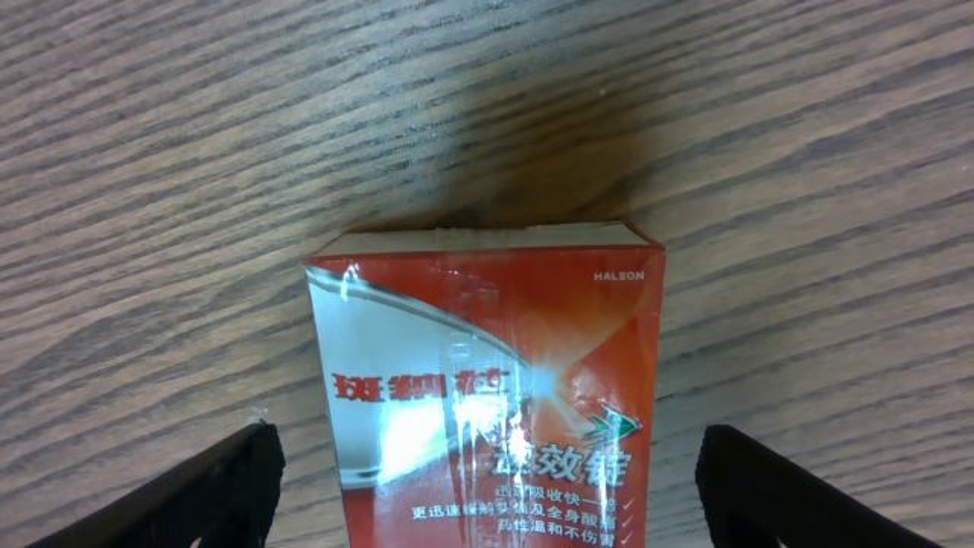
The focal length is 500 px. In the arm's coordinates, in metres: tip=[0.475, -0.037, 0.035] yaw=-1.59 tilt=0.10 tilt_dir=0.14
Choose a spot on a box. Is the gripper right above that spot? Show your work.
Box: at (489, 326)
Where the gripper would land: (482, 432)
Offset right in the image ≈ 0.002 m
Offset up in the image ≈ 0.023 m
Image right, in the arm's axes = (cos(yaw), sin(yaw)) = (cos(-1.59), sin(-1.59)) = (-0.019, -1.000)
Image up, in the arm's axes = (-sin(yaw), cos(yaw)) = (1.000, -0.019)
Move = offset right · image right + offset up · image up = 0.002 · (-0.019, -1.000) + 0.023 · (1.000, -0.019) = (0.023, -0.002) m
Target = tip + move = (0.475, -0.037) + (0.023, -0.002) = (0.498, -0.039) m
Distance to move = √(0.023² + (-0.002)²) = 0.023 m
Lined up (within 0.02 m)? 0.023 ≥ 0.02, so no
